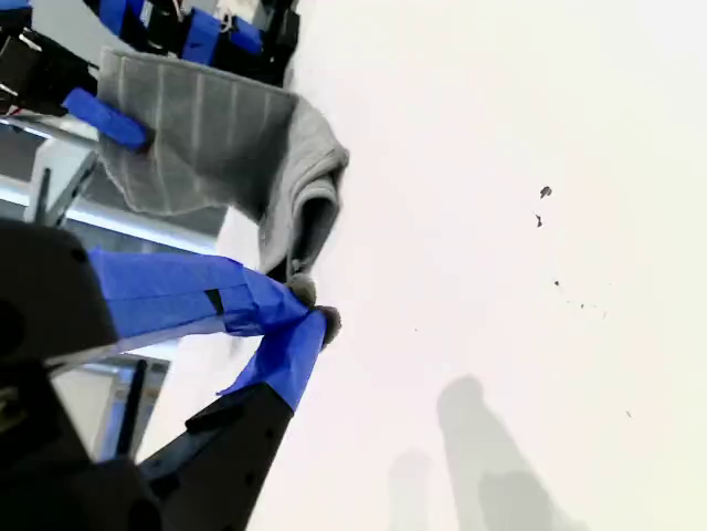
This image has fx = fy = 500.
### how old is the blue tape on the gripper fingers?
Can't tell the tape's age from a photo.

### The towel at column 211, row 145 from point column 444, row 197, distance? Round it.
25 cm

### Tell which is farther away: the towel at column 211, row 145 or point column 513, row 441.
the towel at column 211, row 145

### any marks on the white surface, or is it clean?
It has a few small dark specks and chips on it.

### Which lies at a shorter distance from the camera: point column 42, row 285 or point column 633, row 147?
point column 42, row 285

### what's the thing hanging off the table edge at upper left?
a grey cloth

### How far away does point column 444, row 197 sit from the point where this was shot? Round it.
19 cm

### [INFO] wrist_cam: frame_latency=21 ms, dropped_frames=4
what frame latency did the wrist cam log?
It logged a frame latency of 21 ms.

